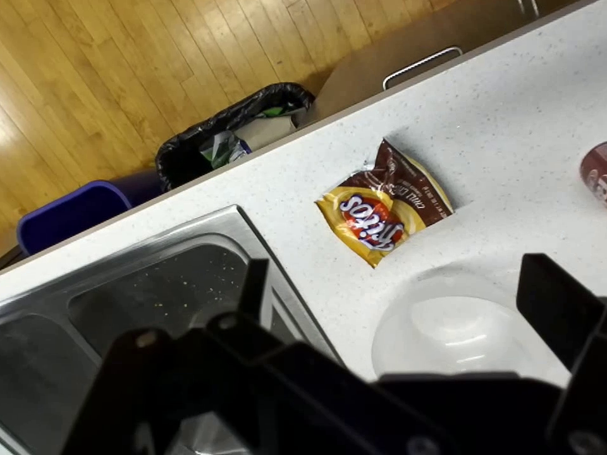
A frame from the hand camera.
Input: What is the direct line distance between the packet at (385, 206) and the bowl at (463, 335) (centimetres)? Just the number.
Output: 24.1
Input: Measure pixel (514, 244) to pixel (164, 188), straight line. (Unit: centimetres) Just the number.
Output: 75.6
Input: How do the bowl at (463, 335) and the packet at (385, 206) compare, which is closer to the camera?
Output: packet
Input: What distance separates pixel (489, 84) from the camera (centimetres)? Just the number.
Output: 46.8
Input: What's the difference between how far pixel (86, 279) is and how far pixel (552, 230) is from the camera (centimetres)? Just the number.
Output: 18.5
